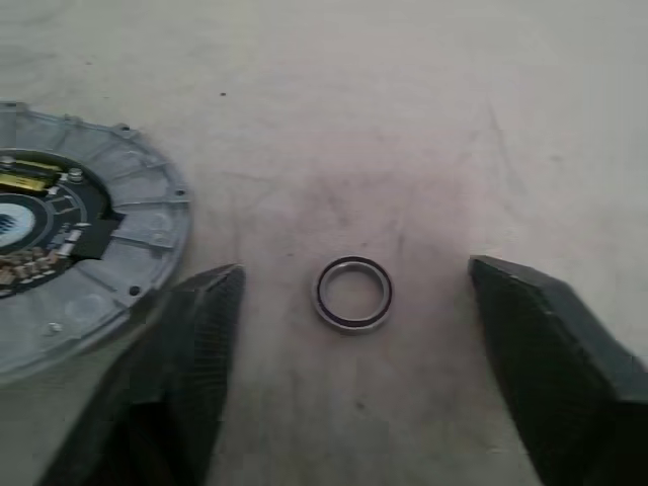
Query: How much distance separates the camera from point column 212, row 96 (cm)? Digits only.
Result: 14.2
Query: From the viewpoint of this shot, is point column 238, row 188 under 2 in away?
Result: No.
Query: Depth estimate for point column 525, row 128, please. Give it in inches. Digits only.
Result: 5.4
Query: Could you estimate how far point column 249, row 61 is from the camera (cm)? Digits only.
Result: 15.3
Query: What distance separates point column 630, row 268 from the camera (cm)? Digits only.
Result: 10.7
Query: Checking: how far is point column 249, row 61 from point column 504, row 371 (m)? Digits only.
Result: 0.137
